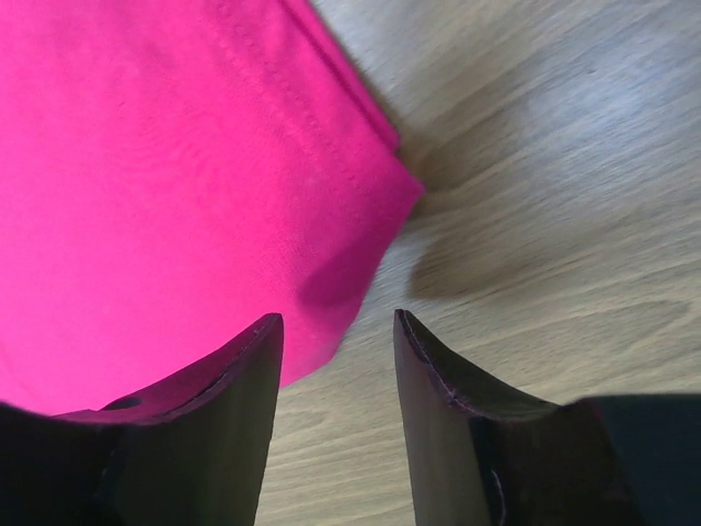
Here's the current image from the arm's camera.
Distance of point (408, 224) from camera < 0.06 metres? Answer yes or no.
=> no
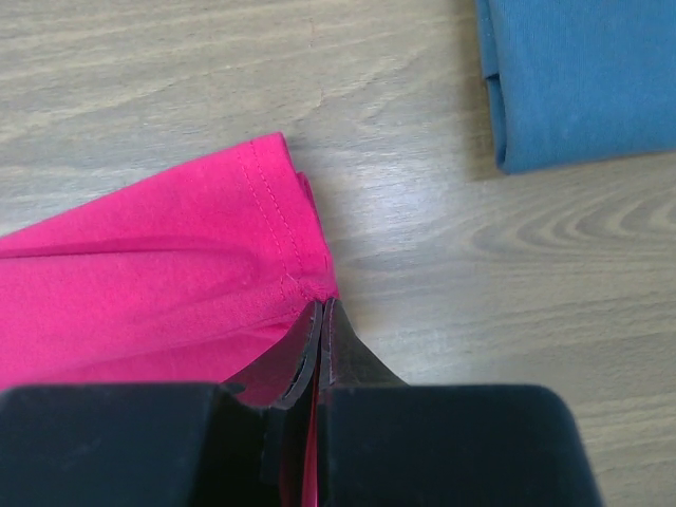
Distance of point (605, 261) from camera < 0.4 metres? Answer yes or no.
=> yes
